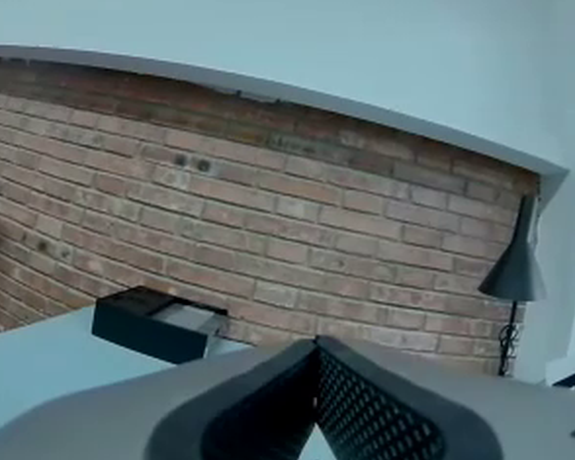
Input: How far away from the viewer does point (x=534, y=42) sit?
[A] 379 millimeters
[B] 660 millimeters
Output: B
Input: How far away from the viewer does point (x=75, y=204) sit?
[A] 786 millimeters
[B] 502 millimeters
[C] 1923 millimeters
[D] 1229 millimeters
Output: A
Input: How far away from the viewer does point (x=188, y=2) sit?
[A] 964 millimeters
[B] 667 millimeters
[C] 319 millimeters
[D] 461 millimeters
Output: B
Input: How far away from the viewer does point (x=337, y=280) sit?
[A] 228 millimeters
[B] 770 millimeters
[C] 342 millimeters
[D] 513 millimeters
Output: B
